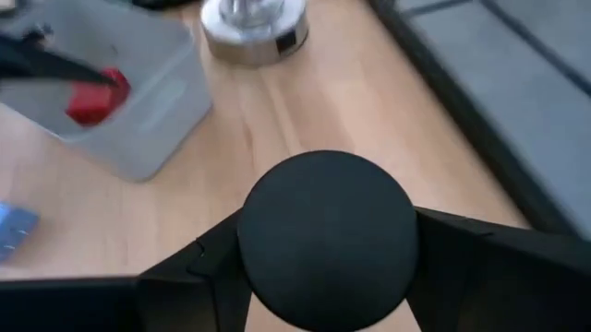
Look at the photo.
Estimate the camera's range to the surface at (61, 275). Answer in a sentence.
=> In camera coordinates, the surface at (61, 275) has a depth of 9.7 inches.
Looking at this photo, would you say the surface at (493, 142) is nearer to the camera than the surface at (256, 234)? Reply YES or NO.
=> NO
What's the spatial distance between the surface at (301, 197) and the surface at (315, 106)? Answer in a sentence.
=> Measured point to point, the surface at (301, 197) and the surface at (315, 106) are 9.5 inches apart.
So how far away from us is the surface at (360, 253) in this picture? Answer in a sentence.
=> The surface at (360, 253) appears at a camera distance of 3.1 inches.
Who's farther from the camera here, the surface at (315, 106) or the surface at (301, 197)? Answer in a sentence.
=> Depth comparison of the surface at (315, 106) and the surface at (301, 197): the farther is the surface at (315, 106).
